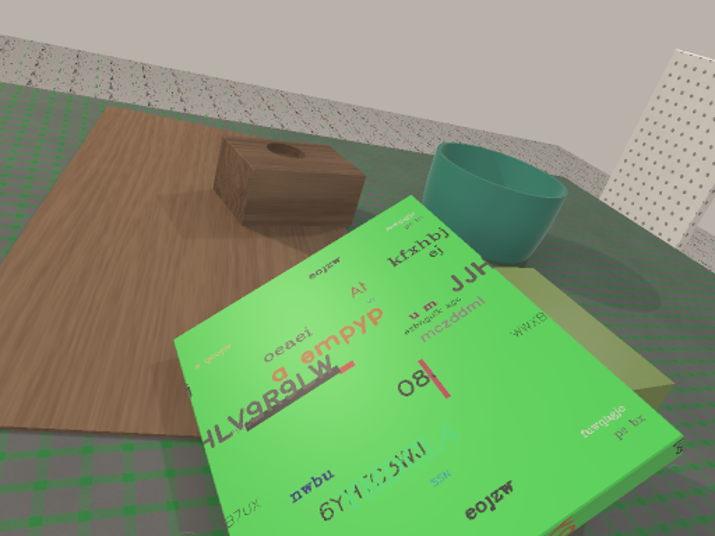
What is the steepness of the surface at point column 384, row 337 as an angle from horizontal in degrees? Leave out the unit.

39

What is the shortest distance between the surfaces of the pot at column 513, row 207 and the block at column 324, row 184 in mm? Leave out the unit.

72

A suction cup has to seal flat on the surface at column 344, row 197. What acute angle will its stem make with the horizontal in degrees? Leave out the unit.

0

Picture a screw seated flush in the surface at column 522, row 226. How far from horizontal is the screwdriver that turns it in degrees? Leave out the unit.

4

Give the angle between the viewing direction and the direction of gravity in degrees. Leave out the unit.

63

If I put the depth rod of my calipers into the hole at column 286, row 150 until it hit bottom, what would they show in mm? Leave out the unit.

6

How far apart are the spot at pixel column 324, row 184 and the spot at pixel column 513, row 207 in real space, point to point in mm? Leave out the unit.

147

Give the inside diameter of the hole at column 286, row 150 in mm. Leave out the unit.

30

